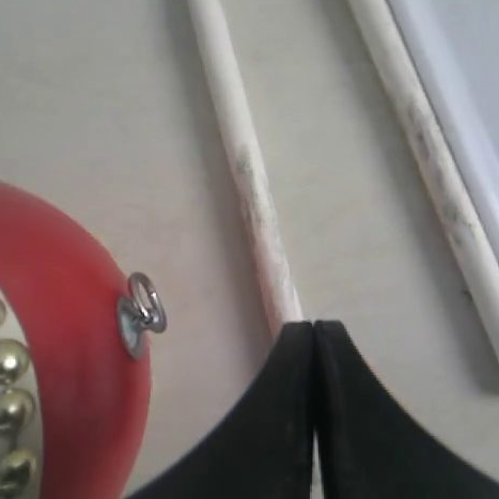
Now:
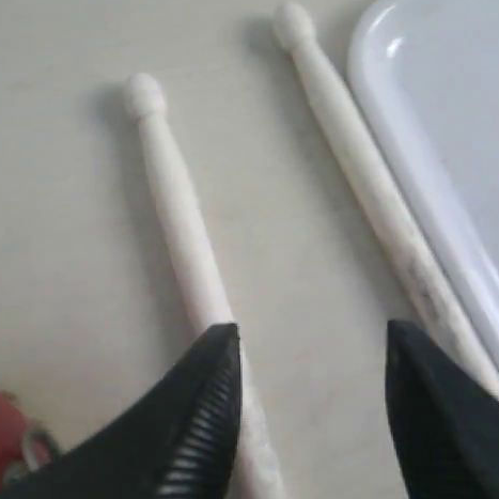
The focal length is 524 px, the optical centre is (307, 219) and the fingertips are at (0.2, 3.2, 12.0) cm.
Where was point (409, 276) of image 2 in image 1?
[408, 119]
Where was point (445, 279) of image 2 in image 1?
[438, 126]
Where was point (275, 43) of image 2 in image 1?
out of view
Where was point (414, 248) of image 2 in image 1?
[413, 96]
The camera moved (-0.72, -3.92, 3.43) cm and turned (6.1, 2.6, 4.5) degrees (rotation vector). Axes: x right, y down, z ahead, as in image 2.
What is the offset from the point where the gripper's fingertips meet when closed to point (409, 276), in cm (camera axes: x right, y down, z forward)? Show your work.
Same point in image 1: (408, 119)
Lens distortion: small
Without the rotation = (408, 119) rotated by (-6.1, -2.6, -4.5) degrees = (376, 170)
Parallax in y = 170 - 276 = -106 px
Pixels from centre = 170 - 219 = -49 px
Depth = (focal length · move down - pixels from centre · move ahead) / parallax = (524 · (-3.92) - (-49) · 3.43) / (-106) = (-2054.08 - (-168.07)) / (-106) = -1886.01 / (-106) = 17.8 cm
Right of the camera = (x - centre x) · depth / focal length = (409 - 307) · 17.8 / 524 = 3.5 cm
Down from the camera = (y - centre y) · depth / focal length = (276 - 219) · 17.8 / 524 = 1.9 cm
Offset = (right, down, depth) - fingertips = (3.5, 1.9, 17.8) - (0.2, 3.2, 12.0) = (3.3, -1.3, 5.8) cm
Is that point where the fingertips would close? no
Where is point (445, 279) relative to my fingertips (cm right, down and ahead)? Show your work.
Same point in image 1: (438, 126)
Lens distortion: small
Without the rotation = (438, 126) rotated by (-6.1, -2.6, -4.5) degrees = (406, 174)
Parallax in y = 174 - 279 = -105 px
Pixels from centre = 174 - 219 = -45 px
Depth = (focal length · move down - pixels from centre · move ahead) / parallax = (524 · (-3.92) - (-45) · 3.43) / (-105) = (-2054.08 - (-154.35)) / (-105) = -1899.73 / (-105) = 18.1 cm
Right of the camera = (x - centre x) · depth / focal length = (445 - 307) · 18.1 / 524 = 4.8 cm
Down from the camera = (y - centre y) · depth / focal length = (279 - 219) · 18.1 / 524 = 2.1 cm
Offset = (right, down, depth) - fingertips = (4.8, 2.1, 18.1) - (0.2, 3.2, 12.0) = (4.6, -1.1, 6.1) cm
Is that point where the fingertips would close? no
